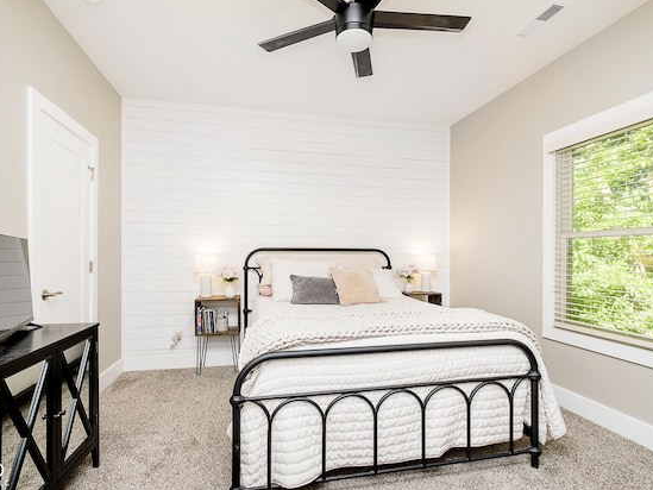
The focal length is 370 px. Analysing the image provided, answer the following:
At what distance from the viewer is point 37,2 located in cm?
224

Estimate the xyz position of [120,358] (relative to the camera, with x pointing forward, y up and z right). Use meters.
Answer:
(3.65, -1.10, -1.99)

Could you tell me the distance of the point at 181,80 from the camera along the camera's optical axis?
3326 mm

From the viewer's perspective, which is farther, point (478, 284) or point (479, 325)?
point (478, 284)

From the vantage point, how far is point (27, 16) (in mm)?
2140

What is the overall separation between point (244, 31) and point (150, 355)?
3081 mm

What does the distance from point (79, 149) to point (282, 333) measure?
2201 millimetres

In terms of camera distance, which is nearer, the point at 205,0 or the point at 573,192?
the point at 205,0

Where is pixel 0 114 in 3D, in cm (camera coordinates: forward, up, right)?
(190, 66, -164)

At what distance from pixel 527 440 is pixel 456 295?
221 cm

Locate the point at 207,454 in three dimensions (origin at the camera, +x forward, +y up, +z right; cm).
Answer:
(216, -120, -68)

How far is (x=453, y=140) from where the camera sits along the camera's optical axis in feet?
14.4

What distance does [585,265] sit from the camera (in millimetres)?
2706

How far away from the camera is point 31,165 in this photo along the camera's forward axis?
217cm

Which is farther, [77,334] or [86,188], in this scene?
[86,188]

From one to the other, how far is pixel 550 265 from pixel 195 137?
353 cm

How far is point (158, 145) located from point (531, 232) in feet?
11.9

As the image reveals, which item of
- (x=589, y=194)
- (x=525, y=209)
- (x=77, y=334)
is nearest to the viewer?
(x=77, y=334)

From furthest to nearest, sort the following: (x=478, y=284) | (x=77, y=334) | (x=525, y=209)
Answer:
(x=478, y=284) > (x=525, y=209) > (x=77, y=334)

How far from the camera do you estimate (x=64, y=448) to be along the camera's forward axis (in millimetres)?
1711

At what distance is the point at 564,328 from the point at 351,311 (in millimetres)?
1651

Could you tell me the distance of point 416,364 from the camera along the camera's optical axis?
188 cm

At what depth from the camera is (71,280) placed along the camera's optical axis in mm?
2713
